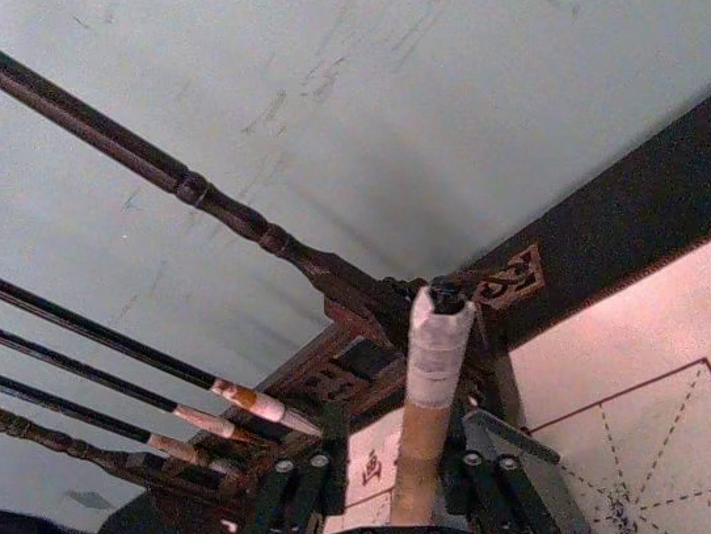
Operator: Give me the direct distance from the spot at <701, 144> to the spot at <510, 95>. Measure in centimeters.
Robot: 10.4 centimeters.
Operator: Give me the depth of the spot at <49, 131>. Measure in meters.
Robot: 0.329 meters.
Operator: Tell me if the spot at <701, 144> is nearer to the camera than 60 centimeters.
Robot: Yes.
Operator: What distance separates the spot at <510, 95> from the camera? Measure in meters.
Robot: 0.293 meters.
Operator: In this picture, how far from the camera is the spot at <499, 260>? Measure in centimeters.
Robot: 36.0 centimeters.
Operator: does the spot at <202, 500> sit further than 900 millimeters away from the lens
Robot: No.
